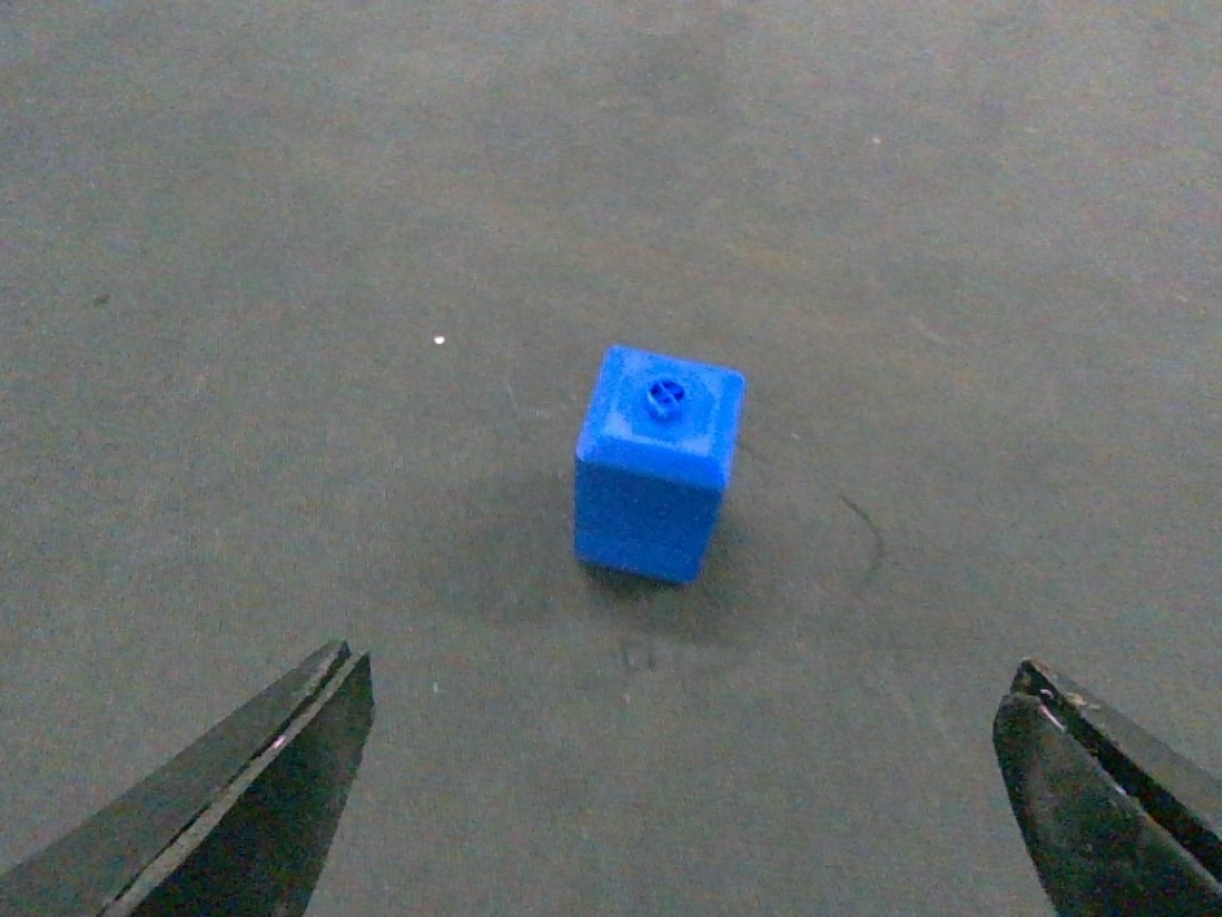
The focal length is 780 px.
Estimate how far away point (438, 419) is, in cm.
31.1
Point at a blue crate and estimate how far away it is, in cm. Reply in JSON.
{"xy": [655, 444], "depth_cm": 22.5}
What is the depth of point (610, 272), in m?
0.365
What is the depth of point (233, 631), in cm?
25.7
